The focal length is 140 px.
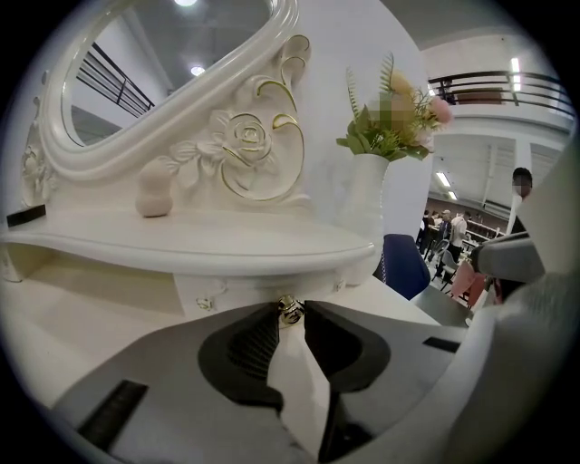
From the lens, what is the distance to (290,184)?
0.20 m

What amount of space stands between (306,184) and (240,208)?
0.416ft

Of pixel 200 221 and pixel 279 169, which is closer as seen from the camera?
pixel 200 221

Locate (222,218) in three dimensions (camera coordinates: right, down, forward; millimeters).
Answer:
(-78, -15, 146)

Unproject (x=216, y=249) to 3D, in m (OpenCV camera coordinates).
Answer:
(-0.042, 0.010, 0.071)

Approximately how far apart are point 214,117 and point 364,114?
0.646ft

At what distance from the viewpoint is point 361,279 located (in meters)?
0.20

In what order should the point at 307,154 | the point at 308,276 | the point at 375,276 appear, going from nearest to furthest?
the point at 308,276, the point at 307,154, the point at 375,276

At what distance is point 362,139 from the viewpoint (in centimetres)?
15.5

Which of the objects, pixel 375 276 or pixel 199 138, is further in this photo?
pixel 375 276

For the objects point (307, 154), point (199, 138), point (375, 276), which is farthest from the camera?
point (375, 276)

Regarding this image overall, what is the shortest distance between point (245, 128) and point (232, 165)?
1.96 inches

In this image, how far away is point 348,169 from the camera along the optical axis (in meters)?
0.26

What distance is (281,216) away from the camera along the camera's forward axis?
0.660ft

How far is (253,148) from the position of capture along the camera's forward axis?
149 millimetres

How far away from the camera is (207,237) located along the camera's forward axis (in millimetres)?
84

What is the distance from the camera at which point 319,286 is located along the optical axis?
0.392ft

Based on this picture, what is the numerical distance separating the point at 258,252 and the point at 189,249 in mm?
39

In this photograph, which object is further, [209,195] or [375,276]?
[375,276]

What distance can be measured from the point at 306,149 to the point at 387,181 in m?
0.28

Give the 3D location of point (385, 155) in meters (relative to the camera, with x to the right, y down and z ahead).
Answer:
(0.132, -0.107, 0.154)

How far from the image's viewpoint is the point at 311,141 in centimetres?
21.2

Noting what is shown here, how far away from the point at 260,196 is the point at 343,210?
0.13 meters
